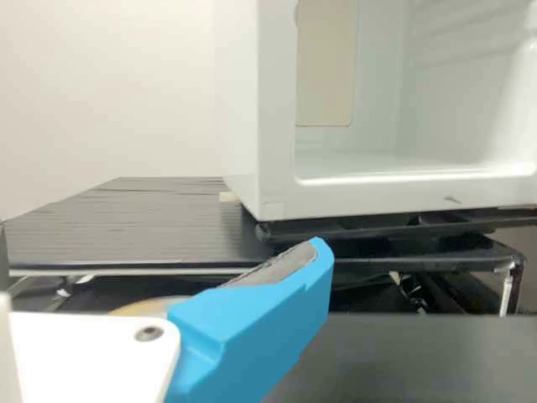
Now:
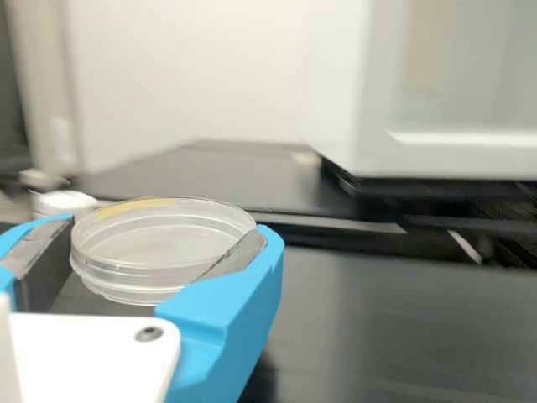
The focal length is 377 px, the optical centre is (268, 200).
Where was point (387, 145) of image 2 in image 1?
[289, 190]
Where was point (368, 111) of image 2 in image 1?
[268, 157]
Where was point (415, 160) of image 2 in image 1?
[318, 202]
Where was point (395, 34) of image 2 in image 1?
[286, 85]
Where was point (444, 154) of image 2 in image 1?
[343, 194]
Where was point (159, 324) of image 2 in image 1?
on the gripper
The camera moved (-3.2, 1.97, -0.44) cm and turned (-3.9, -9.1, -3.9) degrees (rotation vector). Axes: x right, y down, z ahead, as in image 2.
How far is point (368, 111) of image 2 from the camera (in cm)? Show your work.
Same point in image 1: (268, 157)
Lens distortion: small
Corrected for the turn = (268, 157) rotated by (3.9, 9.1, 3.9) degrees = (333, 132)
Disparity in x = 333 - 368 = -35 px
Pixels from centre = 333 - 268 = 65 px
Depth = (focal length · move right - pixels from centre · move ahead) / disparity = (377 · (-3.2) - 65 · (-0.44)) / (-35) = (-1206.4 - (-28.6)) / (-35) = -1177.8 / (-35) = 33.7 cm
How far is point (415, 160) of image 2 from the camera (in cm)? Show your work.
Same point in image 1: (318, 202)
Lens distortion: small
Corrected for the turn = (318, 202) rotated by (3.9, 9.1, 3.9) degrees = (382, 182)
Disparity in x = 382 - 415 = -33 px
Pixels from centre = 382 - 268 = 114 px
Depth = (focal length · move right - pixels from centre · move ahead) / disparity = (377 · (-3.2) - 114 · (-0.44)) / (-33) = (-1206.4 - (-50.16)) / (-33) = -1156.24 / (-33) = 35.0 cm
